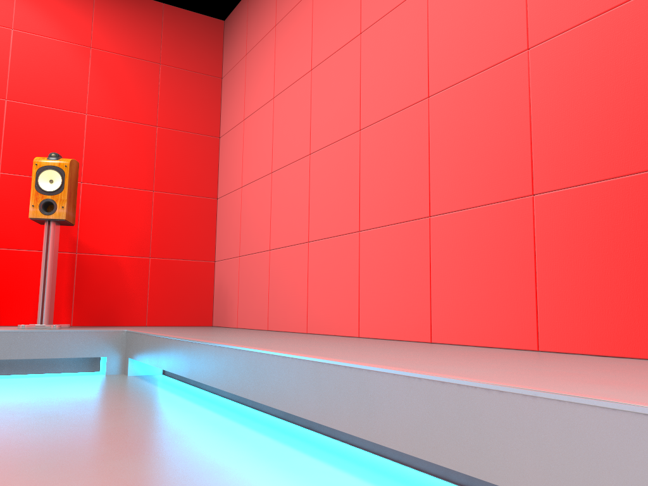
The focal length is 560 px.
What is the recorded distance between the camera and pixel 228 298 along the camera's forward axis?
4074 mm

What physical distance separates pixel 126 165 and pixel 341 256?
83.2 inches

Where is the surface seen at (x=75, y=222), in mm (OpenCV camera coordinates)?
(-1724, -143, 3895)

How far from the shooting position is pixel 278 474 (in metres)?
1.25

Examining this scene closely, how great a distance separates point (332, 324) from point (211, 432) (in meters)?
1.21

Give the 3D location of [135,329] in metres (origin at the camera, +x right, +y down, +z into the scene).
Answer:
(-1.14, 0.52, 3.40)

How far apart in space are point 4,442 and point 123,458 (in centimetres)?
41

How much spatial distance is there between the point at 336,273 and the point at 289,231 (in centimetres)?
60

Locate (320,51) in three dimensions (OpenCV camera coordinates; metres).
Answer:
(-0.02, -1.08, 3.15)

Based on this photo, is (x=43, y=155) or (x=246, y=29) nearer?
(x=43, y=155)

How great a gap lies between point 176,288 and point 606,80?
3317 mm

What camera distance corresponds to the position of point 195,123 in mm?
4419

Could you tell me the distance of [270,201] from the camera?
11.7 ft

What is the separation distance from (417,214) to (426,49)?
695 millimetres

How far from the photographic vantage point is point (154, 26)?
4325mm

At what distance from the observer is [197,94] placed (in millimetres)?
4446

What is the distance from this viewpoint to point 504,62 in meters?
1.97

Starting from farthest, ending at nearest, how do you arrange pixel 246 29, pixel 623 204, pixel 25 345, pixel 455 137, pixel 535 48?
1. pixel 246 29
2. pixel 25 345
3. pixel 455 137
4. pixel 535 48
5. pixel 623 204

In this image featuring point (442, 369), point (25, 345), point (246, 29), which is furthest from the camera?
point (246, 29)

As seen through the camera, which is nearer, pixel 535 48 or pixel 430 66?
pixel 535 48

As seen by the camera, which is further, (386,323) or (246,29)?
(246,29)

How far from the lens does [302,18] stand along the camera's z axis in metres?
3.38

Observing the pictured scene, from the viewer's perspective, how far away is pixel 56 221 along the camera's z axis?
3.38m
